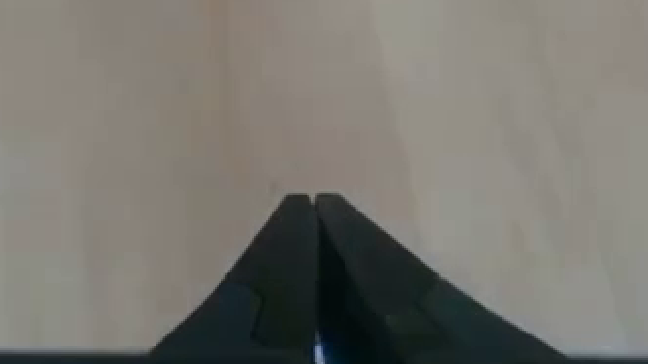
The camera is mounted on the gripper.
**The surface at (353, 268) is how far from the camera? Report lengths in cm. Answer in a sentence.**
In camera coordinates, the surface at (353, 268) has a depth of 8.2 cm.

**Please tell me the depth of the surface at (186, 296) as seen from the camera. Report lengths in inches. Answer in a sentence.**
The distance from the camera to the surface at (186, 296) is 5.7 in.

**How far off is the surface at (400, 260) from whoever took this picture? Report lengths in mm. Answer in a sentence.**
The surface at (400, 260) has a depth from the camera of 85 mm.

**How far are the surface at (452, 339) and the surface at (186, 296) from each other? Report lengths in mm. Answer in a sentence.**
A string stretched from the surface at (452, 339) to the surface at (186, 296) would measure 89 mm.

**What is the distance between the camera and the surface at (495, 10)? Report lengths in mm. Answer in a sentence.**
Measured from the camera, the surface at (495, 10) is 179 mm away.

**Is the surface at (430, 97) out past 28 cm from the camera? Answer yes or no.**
no

